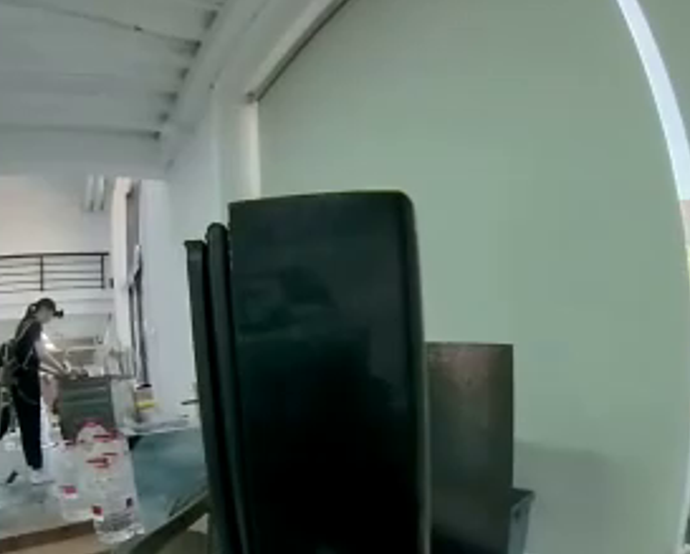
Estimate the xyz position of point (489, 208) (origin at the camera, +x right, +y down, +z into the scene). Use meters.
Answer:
(0.374, -0.193, 1.028)

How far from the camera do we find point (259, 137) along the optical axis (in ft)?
7.094

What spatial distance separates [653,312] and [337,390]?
0.861 meters

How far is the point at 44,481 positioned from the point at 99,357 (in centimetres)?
369.5

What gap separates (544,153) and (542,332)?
1.423ft

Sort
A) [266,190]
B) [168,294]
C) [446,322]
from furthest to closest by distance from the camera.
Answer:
[168,294]
[266,190]
[446,322]

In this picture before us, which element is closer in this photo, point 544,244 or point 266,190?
point 544,244

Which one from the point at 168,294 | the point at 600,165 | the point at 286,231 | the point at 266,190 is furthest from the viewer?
the point at 168,294

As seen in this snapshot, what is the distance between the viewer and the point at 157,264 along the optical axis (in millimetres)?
3268

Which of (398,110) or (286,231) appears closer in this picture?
(286,231)

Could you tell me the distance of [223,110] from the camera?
7.064 feet

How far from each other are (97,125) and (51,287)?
5190 mm

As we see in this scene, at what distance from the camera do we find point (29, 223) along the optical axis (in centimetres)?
611.0

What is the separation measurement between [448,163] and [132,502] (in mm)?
2342

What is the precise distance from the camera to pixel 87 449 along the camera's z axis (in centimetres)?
193.8

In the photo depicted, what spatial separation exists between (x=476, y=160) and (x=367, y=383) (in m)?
1.103

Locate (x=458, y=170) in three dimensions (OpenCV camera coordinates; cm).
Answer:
(31.5, -30.9, 111.9)

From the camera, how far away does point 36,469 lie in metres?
2.348

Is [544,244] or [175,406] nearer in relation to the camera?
[544,244]

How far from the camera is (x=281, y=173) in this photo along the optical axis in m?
1.925

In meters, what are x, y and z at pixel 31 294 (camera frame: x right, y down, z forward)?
(-5.662, -0.112, 6.010)

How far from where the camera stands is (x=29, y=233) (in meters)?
6.104

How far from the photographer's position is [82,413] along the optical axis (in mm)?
2512
